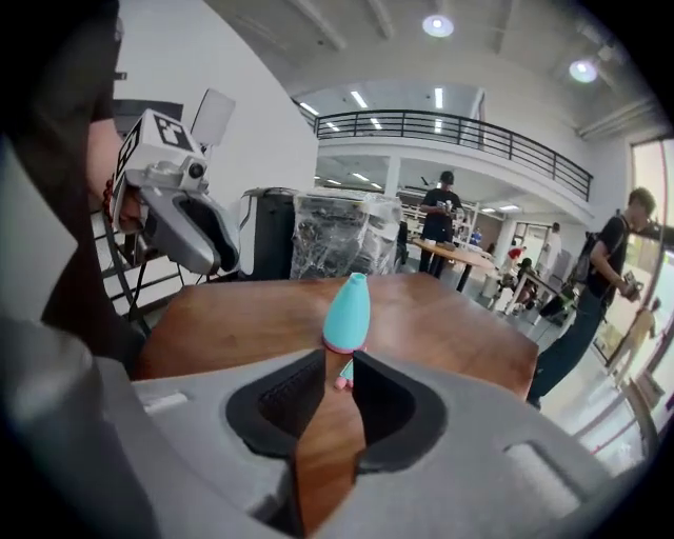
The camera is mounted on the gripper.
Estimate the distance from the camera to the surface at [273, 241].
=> Approximately 3.9 feet
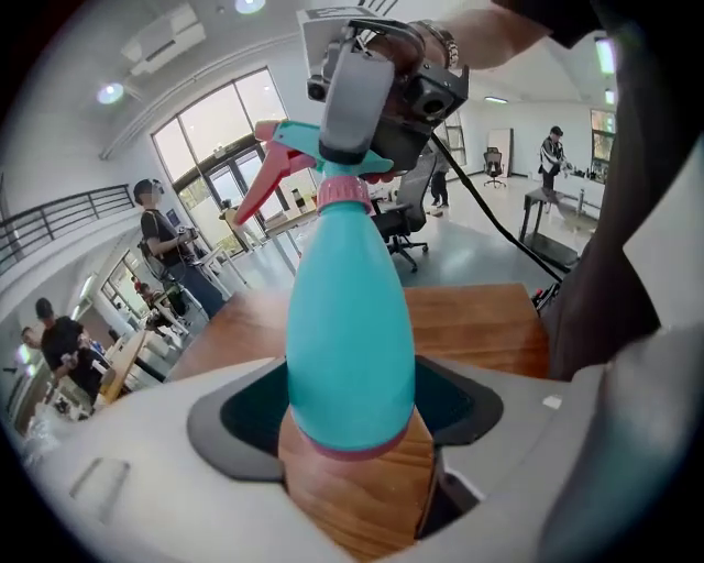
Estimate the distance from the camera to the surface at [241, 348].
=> Approximately 1.2 feet
